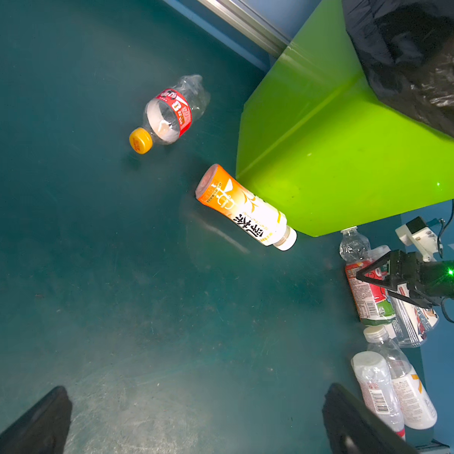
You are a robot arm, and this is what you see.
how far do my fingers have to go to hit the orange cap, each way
Left 0.070m, up 0.051m, forward 0.305m.
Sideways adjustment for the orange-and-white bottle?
Right 0.080m.
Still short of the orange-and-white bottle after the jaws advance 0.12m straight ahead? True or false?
True.
